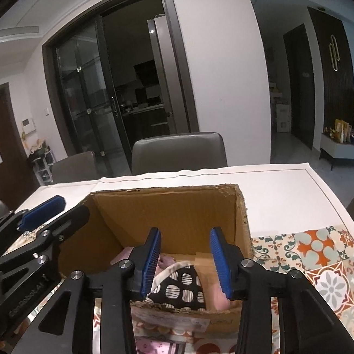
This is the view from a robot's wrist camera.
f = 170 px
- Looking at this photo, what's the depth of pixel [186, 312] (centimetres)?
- 8.0 cm
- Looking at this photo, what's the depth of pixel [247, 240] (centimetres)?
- 12.1 cm
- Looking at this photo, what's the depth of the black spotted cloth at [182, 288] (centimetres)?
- 17.0 cm
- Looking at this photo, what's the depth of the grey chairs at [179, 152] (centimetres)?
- 60.0 cm
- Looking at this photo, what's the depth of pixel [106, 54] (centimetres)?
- 114.5 cm
